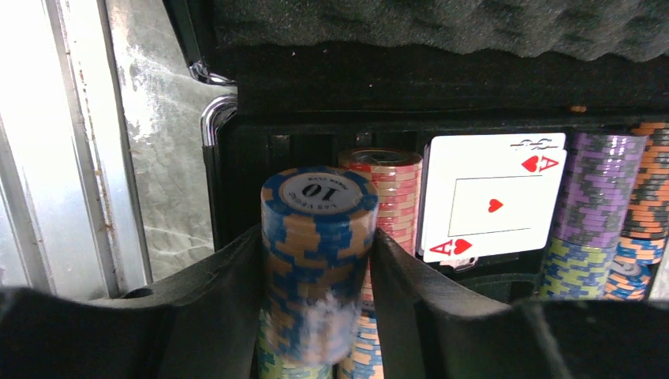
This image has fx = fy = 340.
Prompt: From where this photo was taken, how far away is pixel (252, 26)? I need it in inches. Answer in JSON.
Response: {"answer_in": 4.1}

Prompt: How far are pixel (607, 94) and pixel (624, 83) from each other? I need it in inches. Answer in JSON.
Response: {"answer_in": 0.4}

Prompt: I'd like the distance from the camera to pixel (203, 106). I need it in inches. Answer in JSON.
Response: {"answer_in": 6.2}

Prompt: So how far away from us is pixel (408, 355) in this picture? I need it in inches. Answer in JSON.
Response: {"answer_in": 3.2}

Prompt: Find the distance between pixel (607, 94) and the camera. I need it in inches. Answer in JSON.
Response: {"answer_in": 6.9}

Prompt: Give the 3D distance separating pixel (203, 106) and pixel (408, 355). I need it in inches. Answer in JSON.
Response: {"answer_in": 5.3}

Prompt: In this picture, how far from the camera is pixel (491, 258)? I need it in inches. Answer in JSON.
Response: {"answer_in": 8.8}

